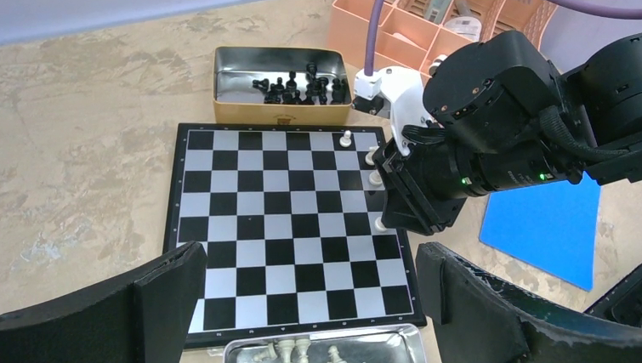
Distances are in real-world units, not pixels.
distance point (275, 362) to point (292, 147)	26.1cm
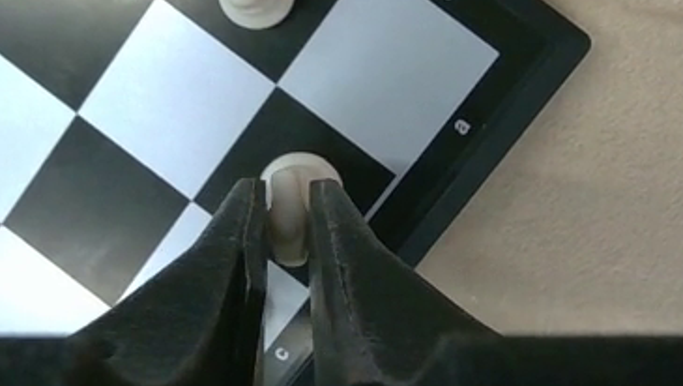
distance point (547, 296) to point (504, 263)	1.3cm
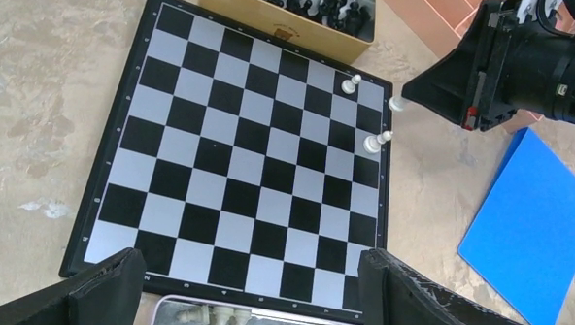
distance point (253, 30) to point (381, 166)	19.7cm
